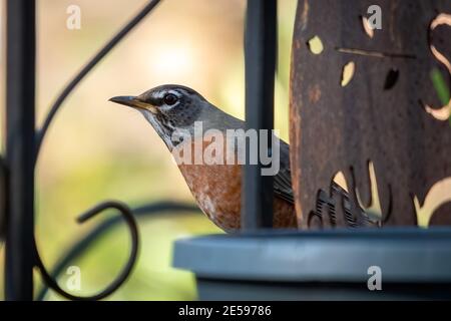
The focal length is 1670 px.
the bird at x=209, y=177 camera distance (cm): 109.1
